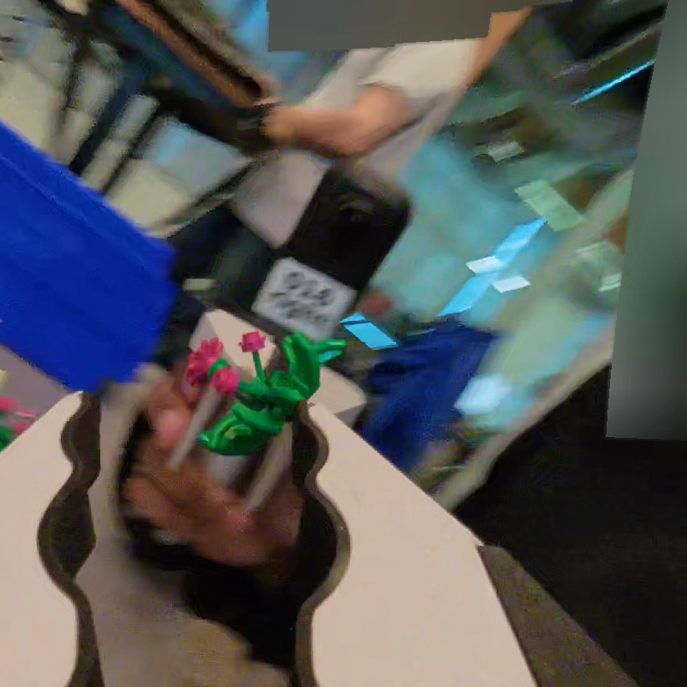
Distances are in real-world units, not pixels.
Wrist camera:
Between the spot at pixel column 198, row 241 and the spot at pixel column 389, row 168, what's the distance?

Close to 55.7 cm.

Please tell me the depth of the spot at pixel column 321, row 534 as seen from the camera.

It's roughly 10.0 cm from the lens.

Depth estimate for the spot at pixel column 350, row 384, please.

I'd say 25.9 cm.

Relative to the camera, is the spot at pixel column 481, row 338 nearer than the spot at pixel column 119, row 394?

no

Can you tell if the spot at pixel column 389, row 168 is more than 310 cm away from the camera?

no

Find the depth of the spot at pixel column 538, row 451.

Close to 35.6 cm.

